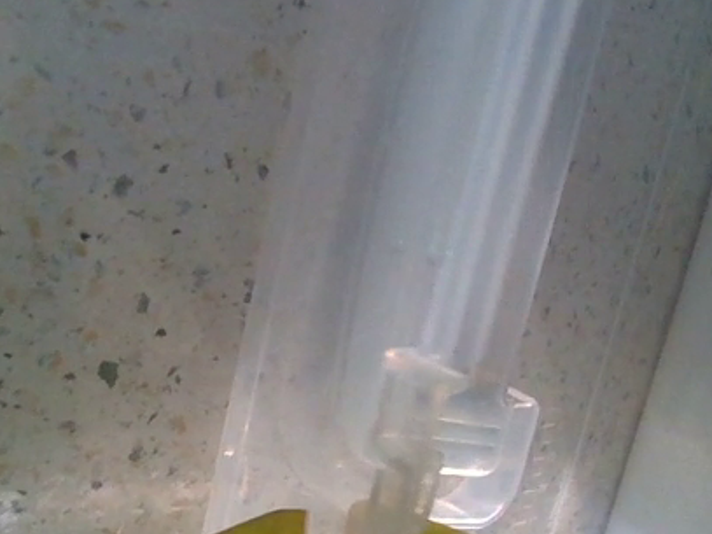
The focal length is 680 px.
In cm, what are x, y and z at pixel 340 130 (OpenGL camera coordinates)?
(-0.3, 2.4, -12.0)

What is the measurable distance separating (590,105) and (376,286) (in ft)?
0.25

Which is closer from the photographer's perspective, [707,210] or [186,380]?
[186,380]

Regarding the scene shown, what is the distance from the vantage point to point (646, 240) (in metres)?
0.20

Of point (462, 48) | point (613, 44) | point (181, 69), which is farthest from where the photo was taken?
point (613, 44)

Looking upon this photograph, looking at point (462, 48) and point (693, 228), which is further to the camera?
point (693, 228)

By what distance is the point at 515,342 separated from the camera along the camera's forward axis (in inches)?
6.60

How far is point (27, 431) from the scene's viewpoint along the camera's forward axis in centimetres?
9.6

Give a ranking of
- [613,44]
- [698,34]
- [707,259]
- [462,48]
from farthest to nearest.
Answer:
[707,259] > [698,34] > [613,44] > [462,48]

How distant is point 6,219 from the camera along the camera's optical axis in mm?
89

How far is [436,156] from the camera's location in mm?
137

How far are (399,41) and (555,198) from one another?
0.209 feet

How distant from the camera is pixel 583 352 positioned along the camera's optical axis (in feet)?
0.64

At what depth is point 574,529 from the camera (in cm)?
21.8

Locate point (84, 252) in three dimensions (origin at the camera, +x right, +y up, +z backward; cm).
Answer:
(-3.9, 0.2, -9.6)

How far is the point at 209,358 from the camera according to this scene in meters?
0.11

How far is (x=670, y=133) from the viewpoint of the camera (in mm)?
197

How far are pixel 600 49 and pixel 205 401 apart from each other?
0.12m

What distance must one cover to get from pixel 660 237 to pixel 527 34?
3.64 inches

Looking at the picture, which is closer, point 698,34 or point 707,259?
point 698,34

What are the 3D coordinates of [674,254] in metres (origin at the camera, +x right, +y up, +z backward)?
(0.100, 0.004, -0.217)

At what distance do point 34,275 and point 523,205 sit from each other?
108mm

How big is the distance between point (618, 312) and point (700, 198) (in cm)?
5.0
